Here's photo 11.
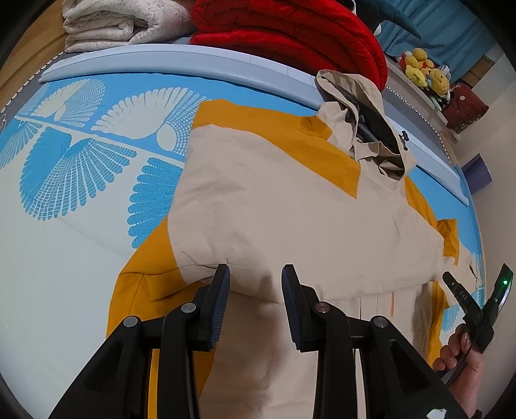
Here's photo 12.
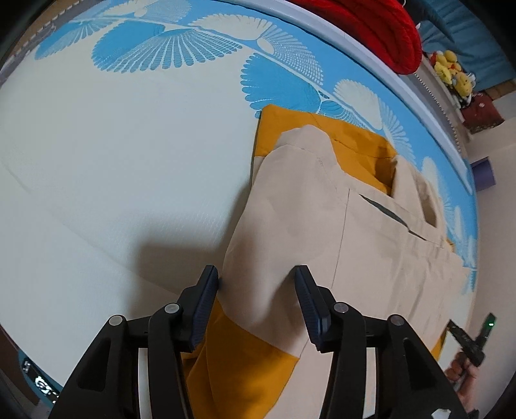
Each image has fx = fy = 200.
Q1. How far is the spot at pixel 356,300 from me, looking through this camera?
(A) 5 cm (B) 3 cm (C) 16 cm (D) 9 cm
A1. C

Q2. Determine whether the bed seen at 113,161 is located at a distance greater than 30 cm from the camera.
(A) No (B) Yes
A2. A

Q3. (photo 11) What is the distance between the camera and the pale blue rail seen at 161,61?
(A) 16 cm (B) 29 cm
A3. B

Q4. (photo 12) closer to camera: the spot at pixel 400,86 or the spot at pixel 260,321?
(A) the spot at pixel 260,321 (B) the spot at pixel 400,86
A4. A

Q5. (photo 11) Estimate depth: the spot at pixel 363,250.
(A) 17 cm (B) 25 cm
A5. B

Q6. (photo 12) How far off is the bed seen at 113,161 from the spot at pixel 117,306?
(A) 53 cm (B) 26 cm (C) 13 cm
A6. C

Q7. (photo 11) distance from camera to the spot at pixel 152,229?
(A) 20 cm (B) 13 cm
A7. A

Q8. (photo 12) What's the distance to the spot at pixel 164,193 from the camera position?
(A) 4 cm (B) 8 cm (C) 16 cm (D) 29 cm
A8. C

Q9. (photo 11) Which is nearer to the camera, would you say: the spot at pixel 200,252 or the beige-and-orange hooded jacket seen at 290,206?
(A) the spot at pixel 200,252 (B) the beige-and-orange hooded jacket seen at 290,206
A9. A

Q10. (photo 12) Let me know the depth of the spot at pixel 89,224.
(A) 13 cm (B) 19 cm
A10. A

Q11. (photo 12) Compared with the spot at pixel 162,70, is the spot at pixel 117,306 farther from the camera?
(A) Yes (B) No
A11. B

